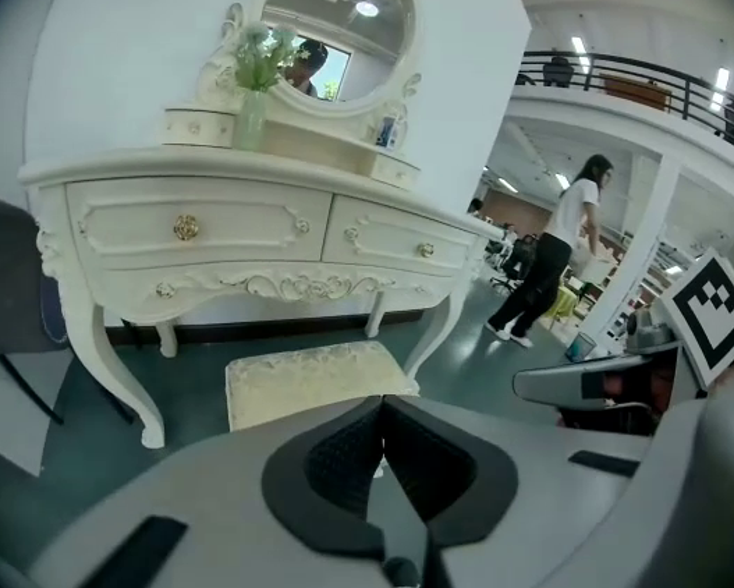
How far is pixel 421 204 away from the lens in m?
0.35

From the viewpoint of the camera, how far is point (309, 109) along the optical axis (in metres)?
0.47

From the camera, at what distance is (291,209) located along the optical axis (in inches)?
11.30

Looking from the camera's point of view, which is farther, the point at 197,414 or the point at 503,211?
the point at 503,211

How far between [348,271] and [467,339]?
1412 millimetres

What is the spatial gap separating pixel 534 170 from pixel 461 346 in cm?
467.0

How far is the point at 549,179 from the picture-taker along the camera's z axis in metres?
3.33

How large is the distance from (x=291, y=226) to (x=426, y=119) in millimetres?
710

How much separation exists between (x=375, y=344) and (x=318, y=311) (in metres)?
0.58

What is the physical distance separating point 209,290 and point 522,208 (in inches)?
251.80

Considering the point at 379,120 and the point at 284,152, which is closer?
the point at 284,152

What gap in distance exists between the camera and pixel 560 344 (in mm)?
1821

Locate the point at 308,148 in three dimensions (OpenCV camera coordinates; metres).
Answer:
(-0.161, -0.395, 0.496)

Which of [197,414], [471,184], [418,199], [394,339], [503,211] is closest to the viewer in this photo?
[418,199]

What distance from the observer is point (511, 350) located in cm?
150.6

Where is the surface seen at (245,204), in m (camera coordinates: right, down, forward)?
(-0.163, -0.120, 0.249)

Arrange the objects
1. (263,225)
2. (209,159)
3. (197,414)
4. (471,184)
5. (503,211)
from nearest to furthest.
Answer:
(209,159) → (263,225) → (197,414) → (471,184) → (503,211)

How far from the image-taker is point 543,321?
2.35 m

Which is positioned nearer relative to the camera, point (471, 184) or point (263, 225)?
point (263, 225)

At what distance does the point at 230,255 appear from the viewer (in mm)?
277

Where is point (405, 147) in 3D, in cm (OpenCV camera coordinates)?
(13.5, -52.9, 65.7)

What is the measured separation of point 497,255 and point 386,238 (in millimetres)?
5554

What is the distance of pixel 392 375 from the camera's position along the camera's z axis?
428mm
